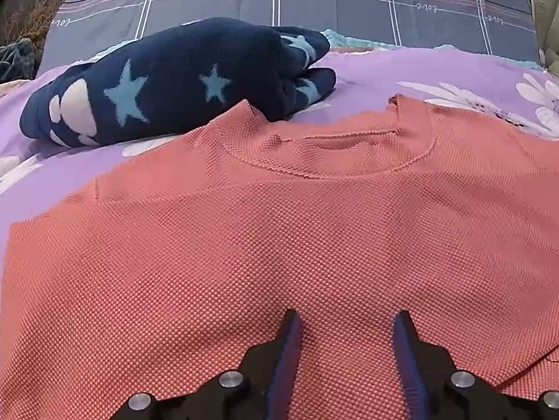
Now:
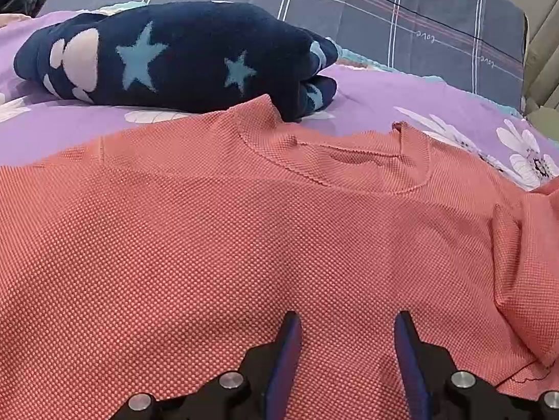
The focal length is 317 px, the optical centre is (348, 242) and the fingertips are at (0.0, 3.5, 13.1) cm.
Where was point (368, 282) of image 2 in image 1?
[362, 271]
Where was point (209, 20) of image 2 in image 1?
[180, 43]
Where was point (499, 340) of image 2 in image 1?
[529, 315]
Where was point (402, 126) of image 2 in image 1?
[398, 99]
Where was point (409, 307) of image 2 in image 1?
[413, 293]
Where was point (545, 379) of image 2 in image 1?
out of view
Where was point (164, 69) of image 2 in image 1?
[150, 100]
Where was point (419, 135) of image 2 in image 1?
[419, 104]
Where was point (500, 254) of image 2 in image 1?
[525, 216]
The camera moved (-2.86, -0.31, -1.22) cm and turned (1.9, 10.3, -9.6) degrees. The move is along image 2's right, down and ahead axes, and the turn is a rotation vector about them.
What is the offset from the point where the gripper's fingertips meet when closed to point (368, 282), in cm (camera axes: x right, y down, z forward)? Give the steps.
Same point in image 1: (362, 271)
Lens distortion: small
With the camera's turn undone = (362, 271) rotated by (-1.9, -10.3, 9.6) degrees = (299, 279)
Parallax in x = 299 - 368 = -69 px
Pixels from centre = 299 - 348 = -49 px
Depth = (focal length * move right - pixels from centre * move ahead) / parallax = (317 * (-2.86) - (-49) * (-1.22)) / (-69) = (-906.62 - 59.78) / (-69) = -966.4 / (-69) = 14.0 cm
Right of the camera = (x - centre x) * depth / focal length = (368 - 348) * 14.0 / 317 = 0.9 cm
Down from the camera = (y - centre y) * depth / focal length = (282 - 242) * 14.0 / 317 = 1.8 cm
Offset = (right, down, depth) - fingertips = (0.9, 1.8, 14.0) - (0.0, 3.5, 13.1) = (0.9, -1.7, 0.9) cm
Would closing now pinch that exact spot? maybe
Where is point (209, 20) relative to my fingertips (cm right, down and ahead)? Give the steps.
Same point in image 1: (180, 43)
Lens distortion: large, but it has little effect on this depth
With the camera's turn undone = (180, 43) rotated by (-1.9, -10.3, 9.6) degrees = (144, 4)
Parallax in x = 144 - 209 = -65 px
Pixels from centre = 144 - 348 = -204 px
Depth = (focal length * move right - pixels from centre * move ahead) / parallax = (317 * (-2.86) - (-204) * (-1.22)) / (-65) = (-906.62 - 248.88) / (-65) = -1155.5 / (-65) = 17.8 cm
Right of the camera ≈ -10.5 cm
Down from the camera ≈ -16.7 cm
Offset = (right, down, depth) - fingertips = (-10.5, -16.7, 17.8) - (0.0, 3.5, 13.1) = (-10.5, -20.2, 4.7) cm
Would closing now pinch that exact spot? no
